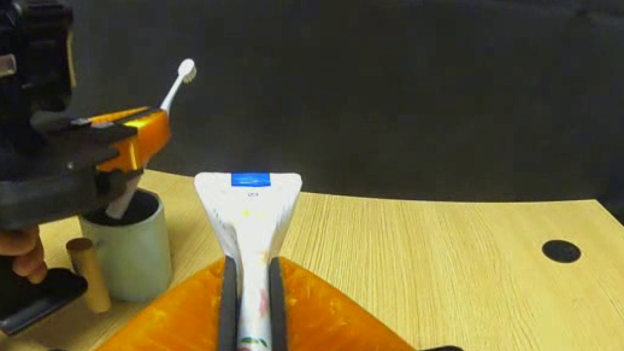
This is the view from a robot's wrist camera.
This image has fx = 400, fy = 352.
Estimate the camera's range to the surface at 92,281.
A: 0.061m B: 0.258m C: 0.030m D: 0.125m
B
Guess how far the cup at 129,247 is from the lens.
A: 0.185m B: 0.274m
B
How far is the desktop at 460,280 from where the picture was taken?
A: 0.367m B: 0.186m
A
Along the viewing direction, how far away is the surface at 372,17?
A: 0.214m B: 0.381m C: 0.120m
B
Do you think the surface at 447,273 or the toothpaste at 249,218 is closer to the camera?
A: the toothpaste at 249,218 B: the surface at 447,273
A
